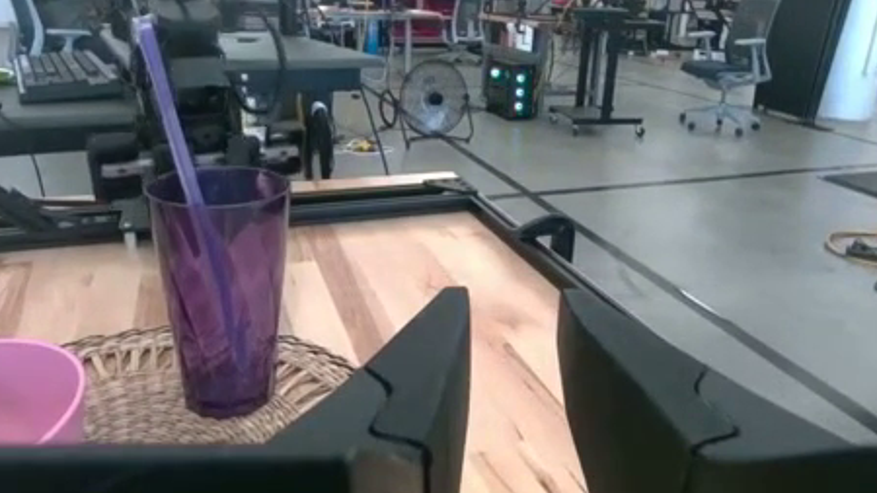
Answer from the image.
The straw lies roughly 310 mm from the fingertips.
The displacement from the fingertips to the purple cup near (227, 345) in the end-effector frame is 157 mm left, 167 mm down and 247 mm forward.
